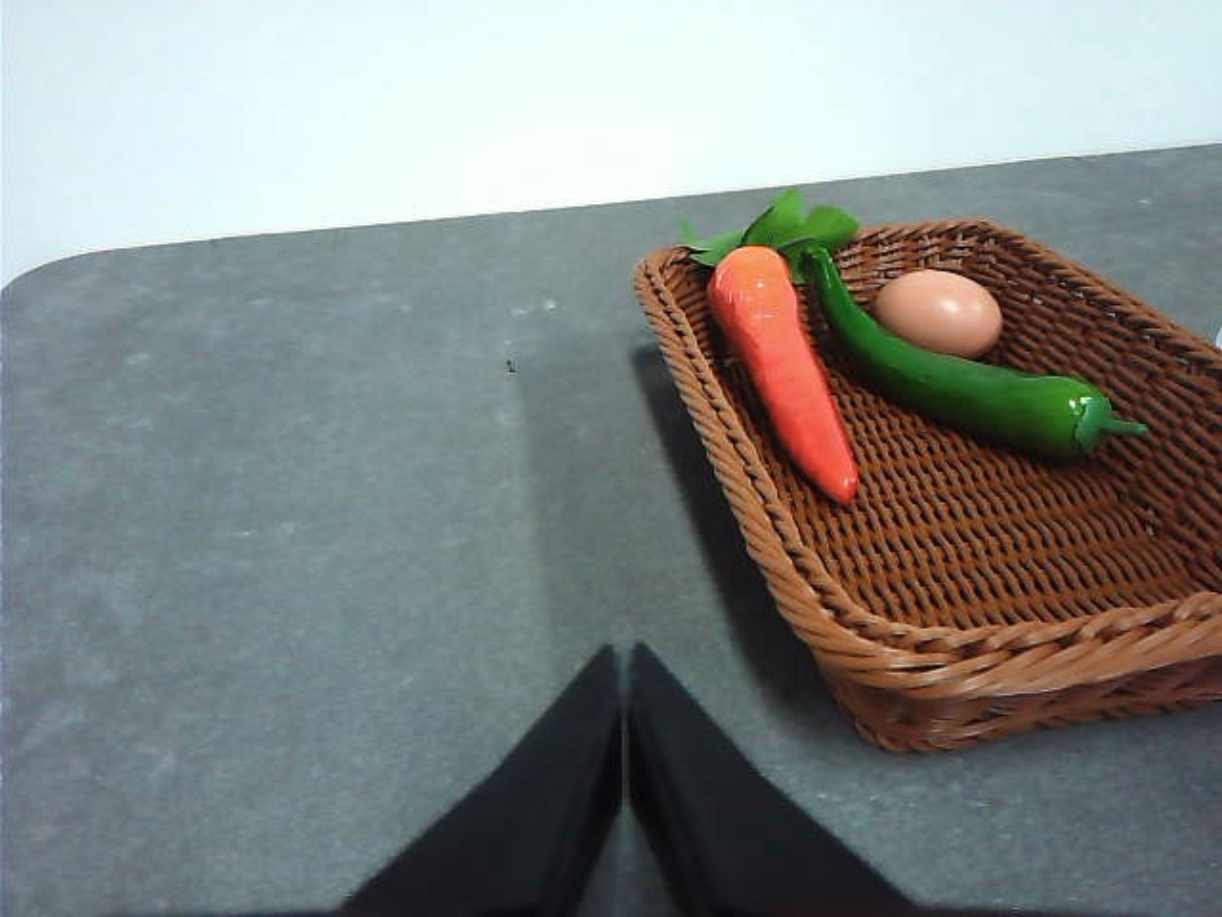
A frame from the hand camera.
**Question:** From the camera's view, is the claim 'the red-orange carrot near column 753, row 295 is not left of the green pepper near column 1045, row 415' mistaken?
**Answer:** yes

**Question:** Is the small tan egg-like ball near column 940, row 310 closer to the right or left edge of the photo?
**Answer:** right

**Question:** If the red-orange carrot near column 753, row 295 is going to bump into the small tan egg-like ball near column 940, row 310 by moving sideways, it has to move which way in the picture, left or right?
**Answer:** right

